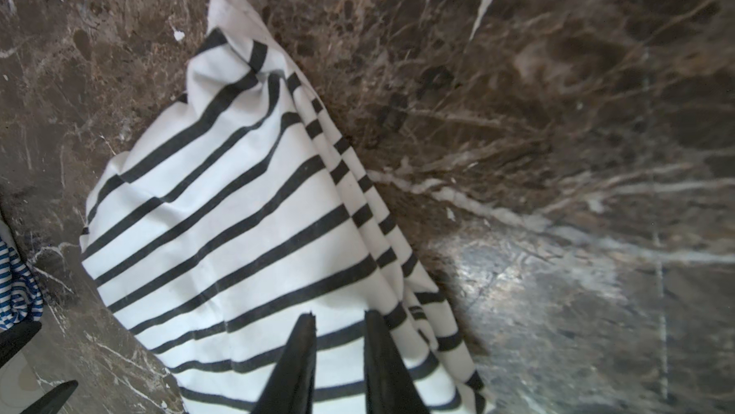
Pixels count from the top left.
Fingertips to the cloth at x=242, y=230: how far (cm)? Number only. 6.5
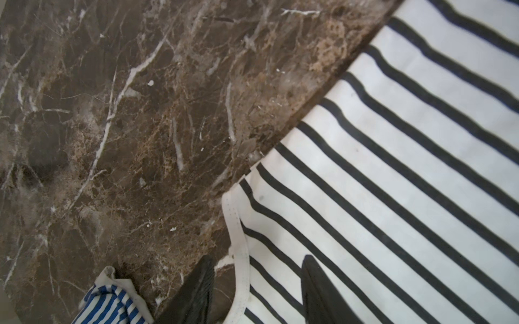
Fingertips to the cloth at x=384, y=190: how far (cm)? Number only. 8.7
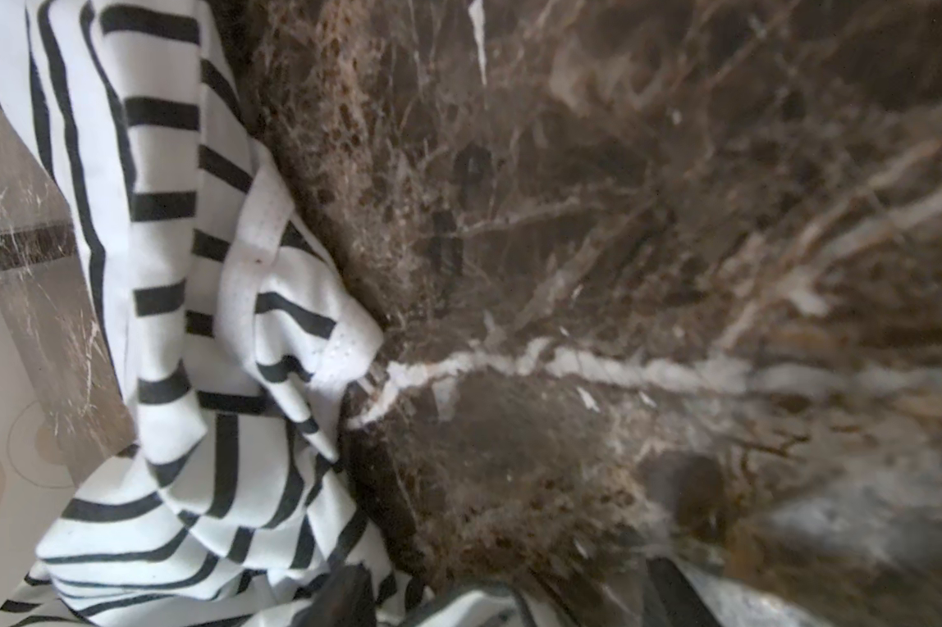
Fingertips to the cloth at x=193, y=545: how far (cm)? Number only. 11.7
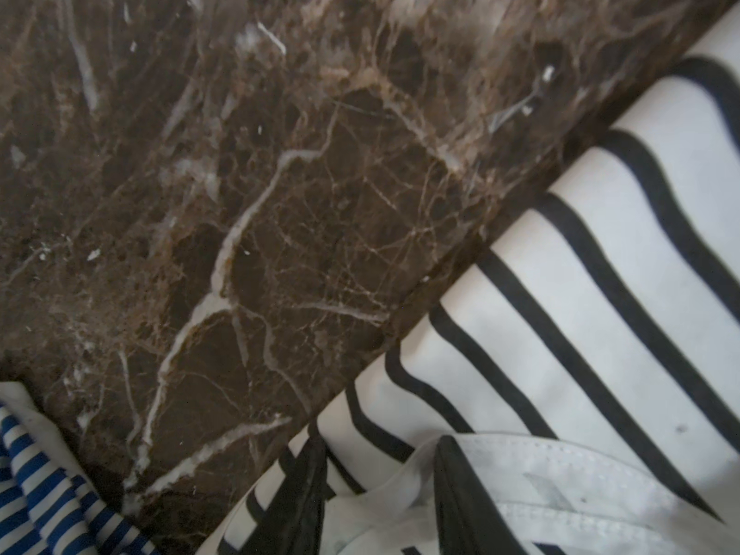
Fingertips to the cloth at x=629, y=334: how far (cm)? Number only. 7.3
